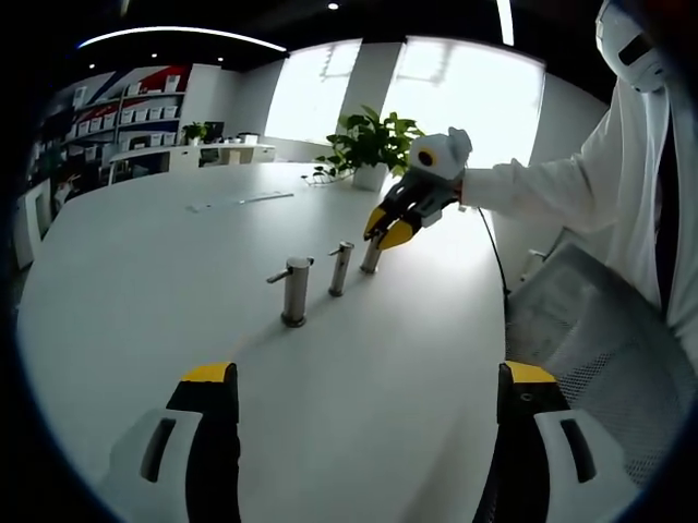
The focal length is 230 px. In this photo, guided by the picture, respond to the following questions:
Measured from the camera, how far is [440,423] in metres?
0.15

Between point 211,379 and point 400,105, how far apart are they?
2.92 metres

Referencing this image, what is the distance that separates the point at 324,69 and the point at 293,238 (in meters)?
3.69

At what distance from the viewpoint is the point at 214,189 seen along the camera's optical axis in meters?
0.52

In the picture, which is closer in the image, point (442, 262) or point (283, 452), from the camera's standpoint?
point (283, 452)

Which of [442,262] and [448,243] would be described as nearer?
[442,262]

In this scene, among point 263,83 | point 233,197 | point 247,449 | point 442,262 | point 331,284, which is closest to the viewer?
point 247,449

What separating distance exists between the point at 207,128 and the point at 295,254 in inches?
143.14

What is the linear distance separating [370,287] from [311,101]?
3691 mm

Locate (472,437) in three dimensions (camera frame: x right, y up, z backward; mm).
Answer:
(89, -141, -135)

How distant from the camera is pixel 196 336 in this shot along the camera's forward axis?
15.7cm

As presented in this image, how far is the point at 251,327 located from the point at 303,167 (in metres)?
1.15

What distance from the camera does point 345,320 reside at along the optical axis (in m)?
0.23

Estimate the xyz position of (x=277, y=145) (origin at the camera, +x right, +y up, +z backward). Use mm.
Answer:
(-1487, 2084, -3392)

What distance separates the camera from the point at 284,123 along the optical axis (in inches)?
126.78

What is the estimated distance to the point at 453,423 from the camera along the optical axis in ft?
0.48

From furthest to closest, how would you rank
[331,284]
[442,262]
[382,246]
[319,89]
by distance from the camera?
[319,89]
[442,262]
[382,246]
[331,284]

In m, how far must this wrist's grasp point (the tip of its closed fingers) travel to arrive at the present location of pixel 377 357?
0.09

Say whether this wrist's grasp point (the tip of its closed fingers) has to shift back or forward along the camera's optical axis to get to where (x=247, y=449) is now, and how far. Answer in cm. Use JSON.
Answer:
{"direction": "back", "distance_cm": 1.8}

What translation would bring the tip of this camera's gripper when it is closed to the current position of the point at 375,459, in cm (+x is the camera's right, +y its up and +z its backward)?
(0.4, -7.1, 0.1)

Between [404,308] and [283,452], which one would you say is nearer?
[283,452]

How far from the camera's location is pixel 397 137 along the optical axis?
822mm

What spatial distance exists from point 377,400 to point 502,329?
22.2 centimetres

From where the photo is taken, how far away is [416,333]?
0.24 m

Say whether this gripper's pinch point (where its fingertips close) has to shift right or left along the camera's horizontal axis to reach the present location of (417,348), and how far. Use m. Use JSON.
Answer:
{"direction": "right", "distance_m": 0.051}

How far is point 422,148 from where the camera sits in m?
0.27

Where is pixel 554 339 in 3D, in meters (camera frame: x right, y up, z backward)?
(0.256, -0.098, -0.220)
